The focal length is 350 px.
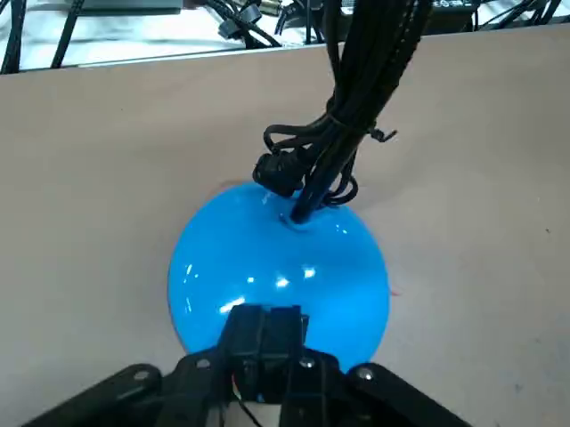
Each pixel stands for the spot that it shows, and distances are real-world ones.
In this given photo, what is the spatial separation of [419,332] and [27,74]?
0.324 m

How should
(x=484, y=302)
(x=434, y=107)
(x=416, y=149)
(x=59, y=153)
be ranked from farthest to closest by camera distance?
(x=434, y=107) > (x=416, y=149) > (x=484, y=302) > (x=59, y=153)

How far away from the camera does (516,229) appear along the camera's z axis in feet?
0.946

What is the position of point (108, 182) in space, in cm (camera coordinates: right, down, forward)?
(-11.6, -2.2, 22.2)

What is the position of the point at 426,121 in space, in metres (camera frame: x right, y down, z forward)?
(0.129, -0.089, 0.319)

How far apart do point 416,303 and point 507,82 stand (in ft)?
0.970

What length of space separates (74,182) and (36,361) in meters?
0.105

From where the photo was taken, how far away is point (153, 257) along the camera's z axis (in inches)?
8.21

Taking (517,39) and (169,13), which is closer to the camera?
(169,13)

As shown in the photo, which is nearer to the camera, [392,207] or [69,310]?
[69,310]

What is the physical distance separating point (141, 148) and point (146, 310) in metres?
0.112

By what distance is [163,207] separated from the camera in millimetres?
223

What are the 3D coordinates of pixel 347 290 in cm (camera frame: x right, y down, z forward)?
(3.8, 4.7, 22.0)

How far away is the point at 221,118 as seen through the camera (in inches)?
10.41

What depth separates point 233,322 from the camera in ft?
0.431

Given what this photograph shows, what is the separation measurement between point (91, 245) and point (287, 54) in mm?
229

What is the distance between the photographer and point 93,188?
0.218m

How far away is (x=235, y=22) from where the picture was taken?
0.306m

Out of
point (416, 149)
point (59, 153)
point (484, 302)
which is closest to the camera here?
point (59, 153)

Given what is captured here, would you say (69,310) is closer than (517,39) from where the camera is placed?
Yes

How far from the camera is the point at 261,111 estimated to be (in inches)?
10.89

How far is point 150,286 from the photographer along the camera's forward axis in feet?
0.660

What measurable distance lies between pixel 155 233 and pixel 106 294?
44 millimetres
